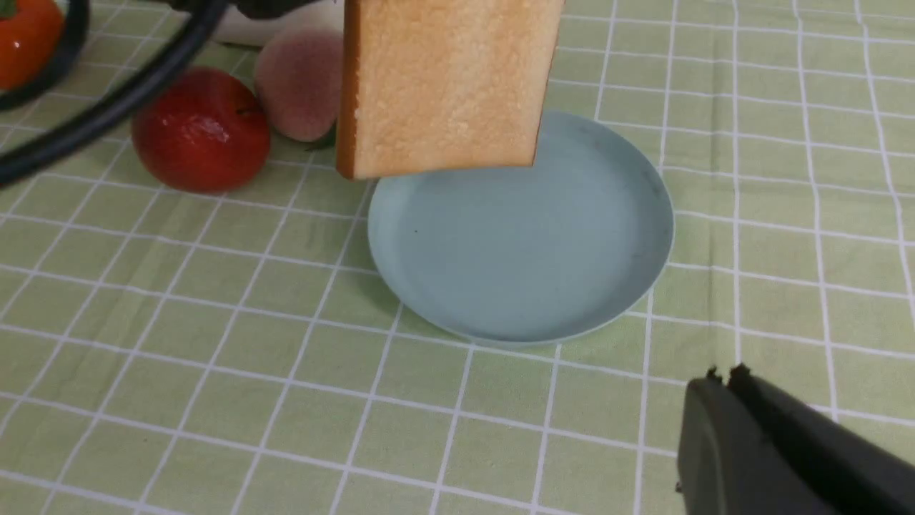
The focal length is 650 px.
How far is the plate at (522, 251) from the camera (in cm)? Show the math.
Real size ~ 18.4 cm
Edges: (394, 293), (662, 183)
Apparent size = sqrt((662 - 394)**2 + (293 - 183)**2) = 290 px
Depth = focal length * real size / apparent size = 650 * 18.4 / 290 = 41.2 cm
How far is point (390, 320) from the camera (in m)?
0.385
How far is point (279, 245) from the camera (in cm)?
42.3
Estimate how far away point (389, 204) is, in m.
0.422
